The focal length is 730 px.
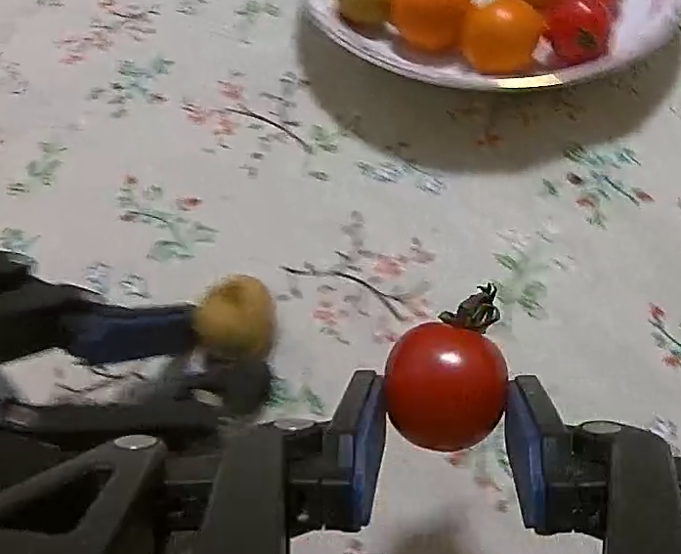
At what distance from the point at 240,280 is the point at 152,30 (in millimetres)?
177

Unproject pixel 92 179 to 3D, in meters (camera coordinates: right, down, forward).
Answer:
(-0.111, -0.041, 0.310)

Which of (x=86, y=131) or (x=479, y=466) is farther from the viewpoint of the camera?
(x=86, y=131)

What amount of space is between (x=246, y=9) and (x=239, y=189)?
0.113 metres

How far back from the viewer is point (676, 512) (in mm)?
72

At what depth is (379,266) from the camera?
0.881 feet

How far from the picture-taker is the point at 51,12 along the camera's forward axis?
0.376m

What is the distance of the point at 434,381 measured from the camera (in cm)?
13.9

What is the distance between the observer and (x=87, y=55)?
35.2 centimetres

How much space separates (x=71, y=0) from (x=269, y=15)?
0.128 meters

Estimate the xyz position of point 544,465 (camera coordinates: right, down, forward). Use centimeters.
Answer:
(2.9, 2.8, 10.2)

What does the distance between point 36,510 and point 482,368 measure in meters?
0.089

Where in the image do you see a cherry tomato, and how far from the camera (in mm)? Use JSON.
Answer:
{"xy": [446, 386], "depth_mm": 138}

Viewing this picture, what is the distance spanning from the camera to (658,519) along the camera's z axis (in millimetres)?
71

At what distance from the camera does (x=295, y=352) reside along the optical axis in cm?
25.7

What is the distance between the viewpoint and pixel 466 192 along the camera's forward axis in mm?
278

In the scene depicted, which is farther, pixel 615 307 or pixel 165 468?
pixel 615 307

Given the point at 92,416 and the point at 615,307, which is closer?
the point at 92,416
